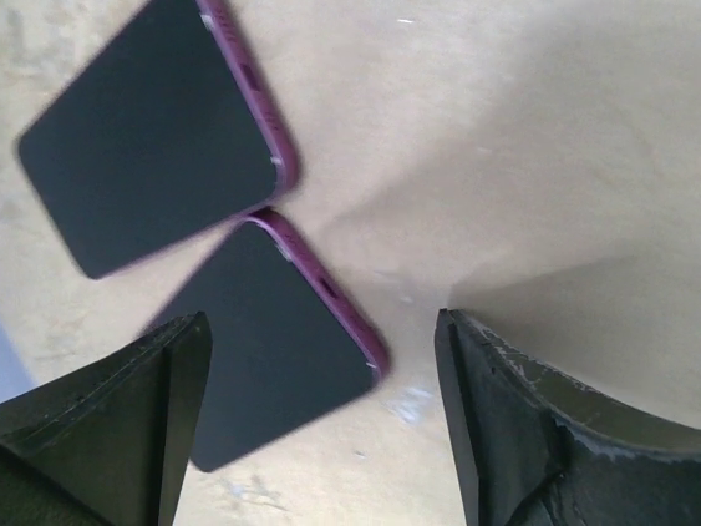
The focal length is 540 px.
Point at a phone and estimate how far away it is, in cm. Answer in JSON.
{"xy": [156, 151], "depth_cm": 18.4}
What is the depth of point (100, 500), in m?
0.09
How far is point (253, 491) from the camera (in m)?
0.26
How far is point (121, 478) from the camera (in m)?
0.09
